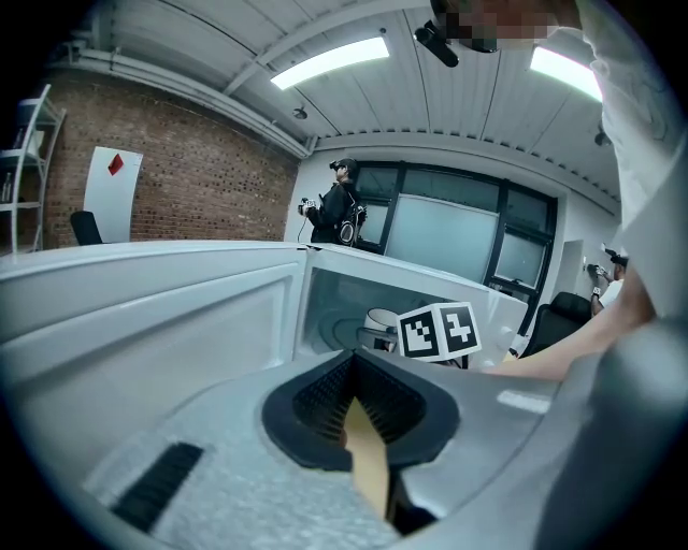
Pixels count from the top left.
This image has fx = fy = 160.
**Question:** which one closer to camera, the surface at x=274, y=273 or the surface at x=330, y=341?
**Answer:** surface at x=274, y=273

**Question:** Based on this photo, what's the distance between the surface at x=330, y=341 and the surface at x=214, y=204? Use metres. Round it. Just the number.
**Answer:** 2.8

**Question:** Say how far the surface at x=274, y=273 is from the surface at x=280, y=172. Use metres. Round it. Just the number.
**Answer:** 3.4

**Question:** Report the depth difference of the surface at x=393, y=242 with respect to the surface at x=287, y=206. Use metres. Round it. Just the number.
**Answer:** -0.5

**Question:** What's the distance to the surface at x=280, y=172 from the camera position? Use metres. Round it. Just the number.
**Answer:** 2.7

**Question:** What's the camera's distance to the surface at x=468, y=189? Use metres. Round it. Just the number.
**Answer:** 2.0

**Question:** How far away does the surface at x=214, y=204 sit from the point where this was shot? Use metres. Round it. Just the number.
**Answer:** 1.9

